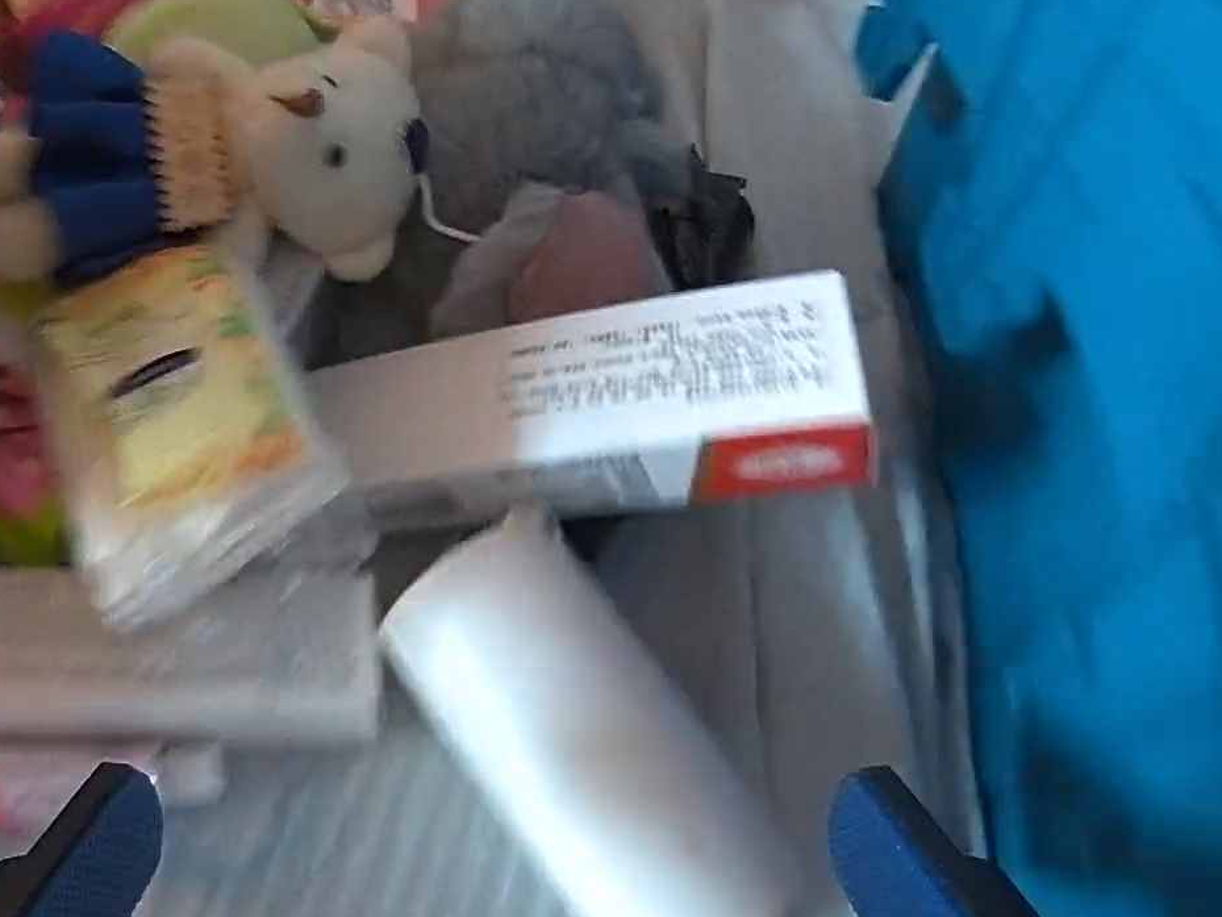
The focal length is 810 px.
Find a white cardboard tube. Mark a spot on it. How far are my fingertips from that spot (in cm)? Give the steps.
Where the fingertips would meet: at (503, 758), depth ≈ 12.9 cm
White cardboard tube: at (508, 642), depth ≈ 16.2 cm
Forward = object depth - fingertip depth = 16.2 - 12.9 = 3.3 cm
Right of the fingertips ≈ 0.1 cm
Down from the fingertips ≈ -1.5 cm
Distance = √(forward² + right² + down²) = √(3.3² + 0.1² + (-1.5)²) = 3.6 cm
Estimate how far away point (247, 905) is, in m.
0.163
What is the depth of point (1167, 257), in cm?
9.2
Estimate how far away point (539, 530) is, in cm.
17.3
